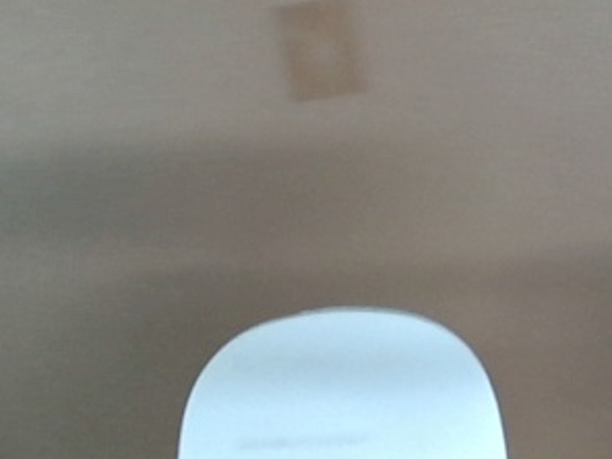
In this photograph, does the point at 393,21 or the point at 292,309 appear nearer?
the point at 393,21

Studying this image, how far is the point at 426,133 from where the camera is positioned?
24.4 cm

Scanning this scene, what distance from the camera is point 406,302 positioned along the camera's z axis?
10.01 inches

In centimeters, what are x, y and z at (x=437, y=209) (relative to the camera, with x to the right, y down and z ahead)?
(4.1, -0.6, 24.7)

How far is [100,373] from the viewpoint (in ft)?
0.898

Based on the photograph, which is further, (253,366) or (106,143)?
(106,143)

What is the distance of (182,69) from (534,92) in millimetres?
108

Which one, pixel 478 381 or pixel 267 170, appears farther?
pixel 267 170

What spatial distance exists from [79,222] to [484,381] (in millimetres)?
162

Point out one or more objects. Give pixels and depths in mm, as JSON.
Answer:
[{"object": "mouse", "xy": [342, 437], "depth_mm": 143}]

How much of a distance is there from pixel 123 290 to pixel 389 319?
0.141 m

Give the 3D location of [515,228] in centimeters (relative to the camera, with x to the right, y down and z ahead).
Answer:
(6.6, 0.0, 24.5)

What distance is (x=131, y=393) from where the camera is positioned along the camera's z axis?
0.897ft

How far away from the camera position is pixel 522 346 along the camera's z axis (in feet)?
0.824

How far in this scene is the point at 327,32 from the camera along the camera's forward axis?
0.243 meters

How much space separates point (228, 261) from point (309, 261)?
2.6 cm

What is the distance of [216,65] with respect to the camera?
0.819 ft

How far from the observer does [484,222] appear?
24.6 cm
